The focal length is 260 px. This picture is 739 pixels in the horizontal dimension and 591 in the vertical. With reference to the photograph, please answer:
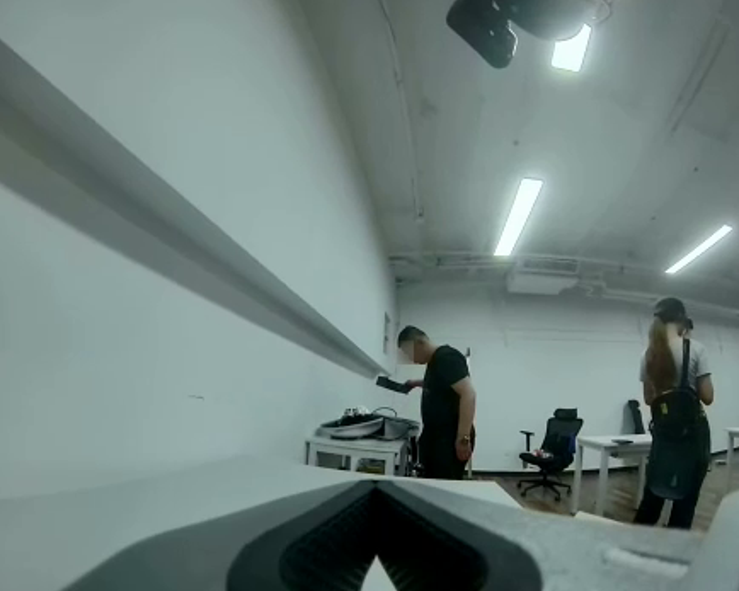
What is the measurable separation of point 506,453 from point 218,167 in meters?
4.12

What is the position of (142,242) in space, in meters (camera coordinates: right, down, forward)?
(-0.619, -0.176, 0.587)

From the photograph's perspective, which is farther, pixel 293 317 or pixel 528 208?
pixel 528 208

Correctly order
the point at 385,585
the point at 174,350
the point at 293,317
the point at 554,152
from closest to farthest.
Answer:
the point at 385,585 < the point at 174,350 < the point at 293,317 < the point at 554,152

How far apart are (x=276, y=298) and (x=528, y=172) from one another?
2.74 m

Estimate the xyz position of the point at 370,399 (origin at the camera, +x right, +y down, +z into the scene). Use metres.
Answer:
(0.010, 1.283, 2.996)

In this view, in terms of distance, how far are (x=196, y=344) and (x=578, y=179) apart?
350.4 centimetres

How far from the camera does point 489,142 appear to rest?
2.19 metres

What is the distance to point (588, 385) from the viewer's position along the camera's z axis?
303.9 centimetres

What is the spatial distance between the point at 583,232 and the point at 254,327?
13.214 ft

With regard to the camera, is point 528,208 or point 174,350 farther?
point 528,208

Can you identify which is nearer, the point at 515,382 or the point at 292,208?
the point at 292,208

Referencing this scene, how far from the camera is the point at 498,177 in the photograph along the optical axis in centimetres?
253.3

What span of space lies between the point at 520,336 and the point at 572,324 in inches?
37.87

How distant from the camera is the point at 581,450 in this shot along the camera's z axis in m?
1.65

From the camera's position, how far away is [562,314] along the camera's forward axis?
11.692 feet

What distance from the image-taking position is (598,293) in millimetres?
3151

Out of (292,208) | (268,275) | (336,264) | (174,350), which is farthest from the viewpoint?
(336,264)

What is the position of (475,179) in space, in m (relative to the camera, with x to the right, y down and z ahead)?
(1.100, -1.256, 2.597)

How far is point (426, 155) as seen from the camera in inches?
94.56

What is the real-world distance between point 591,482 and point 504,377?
1939mm

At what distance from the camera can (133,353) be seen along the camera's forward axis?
52.3 centimetres

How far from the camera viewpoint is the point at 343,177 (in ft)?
6.17
